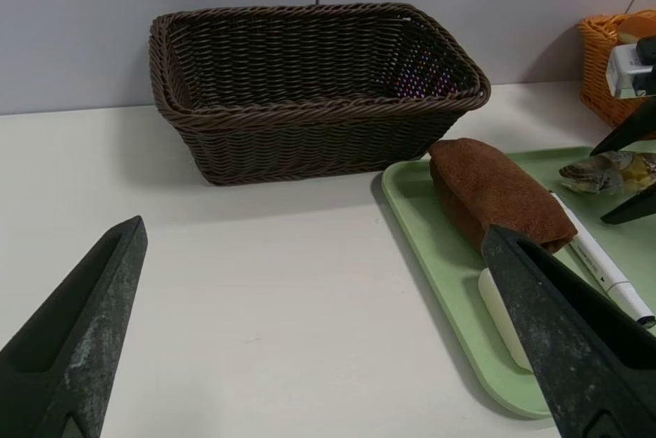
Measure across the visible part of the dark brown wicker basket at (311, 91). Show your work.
Real size ≈ 29.2 cm
Edge pixels: (155, 102), (484, 75)
Size in the image = √((484 - 155)² + (102 - 75)²) = 330 px
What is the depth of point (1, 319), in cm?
34.1
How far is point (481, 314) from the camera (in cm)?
35.2
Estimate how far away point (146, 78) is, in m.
0.53
